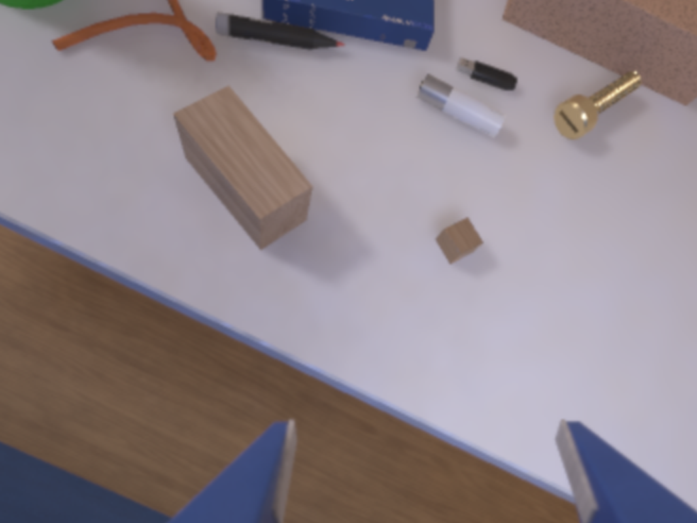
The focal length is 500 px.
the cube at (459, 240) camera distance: 319 millimeters
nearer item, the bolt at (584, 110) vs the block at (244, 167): the block
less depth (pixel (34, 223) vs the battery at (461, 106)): pixel (34, 223)
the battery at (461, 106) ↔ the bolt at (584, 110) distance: 92 millimeters
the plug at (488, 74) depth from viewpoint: 383 millimeters
